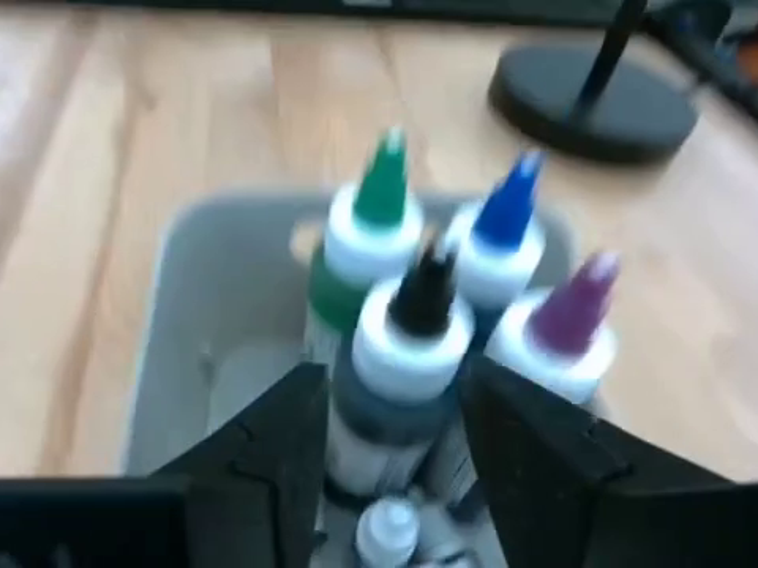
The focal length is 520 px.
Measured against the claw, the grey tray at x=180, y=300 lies left.
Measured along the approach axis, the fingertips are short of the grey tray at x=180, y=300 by 6.7 centimetres.
